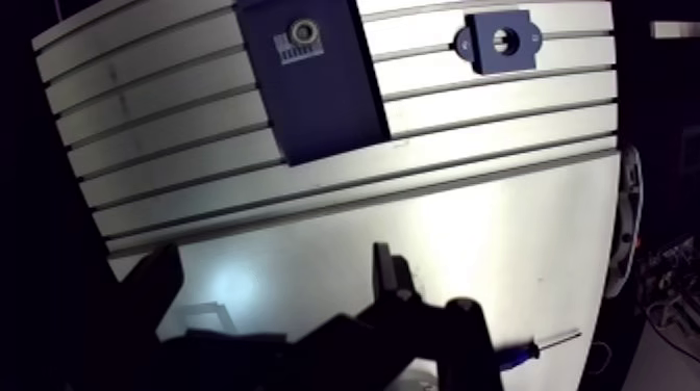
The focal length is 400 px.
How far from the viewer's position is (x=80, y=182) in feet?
1.61

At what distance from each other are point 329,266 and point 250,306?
0.455 ft

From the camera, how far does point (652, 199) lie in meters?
1.63

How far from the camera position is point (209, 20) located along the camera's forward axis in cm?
41.4

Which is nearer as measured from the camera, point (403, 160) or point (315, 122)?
point (315, 122)

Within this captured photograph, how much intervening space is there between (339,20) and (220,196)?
0.27 metres

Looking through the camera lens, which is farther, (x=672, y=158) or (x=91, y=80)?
(x=672, y=158)

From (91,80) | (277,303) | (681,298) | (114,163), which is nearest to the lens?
(91,80)

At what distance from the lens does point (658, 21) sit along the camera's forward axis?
1252mm

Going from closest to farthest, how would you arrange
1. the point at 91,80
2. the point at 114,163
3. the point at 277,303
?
the point at 91,80 → the point at 114,163 → the point at 277,303

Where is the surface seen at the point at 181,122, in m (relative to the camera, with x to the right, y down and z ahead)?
(-0.206, -0.106, 0.464)

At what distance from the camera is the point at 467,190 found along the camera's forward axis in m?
0.51

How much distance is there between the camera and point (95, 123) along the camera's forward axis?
0.45 m

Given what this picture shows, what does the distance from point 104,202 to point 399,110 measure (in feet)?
1.41

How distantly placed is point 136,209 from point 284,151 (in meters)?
0.24

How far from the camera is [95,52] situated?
414 millimetres

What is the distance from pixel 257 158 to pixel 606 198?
0.52 meters

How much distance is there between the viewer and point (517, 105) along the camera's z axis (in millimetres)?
472

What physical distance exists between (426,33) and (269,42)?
0.602ft

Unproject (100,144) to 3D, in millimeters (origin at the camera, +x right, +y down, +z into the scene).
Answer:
(-336, -86, 468)

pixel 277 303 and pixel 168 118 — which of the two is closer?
pixel 168 118

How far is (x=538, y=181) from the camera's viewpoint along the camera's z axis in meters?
0.51

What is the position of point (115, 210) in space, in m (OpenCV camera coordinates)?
(-0.334, 0.006, 0.510)
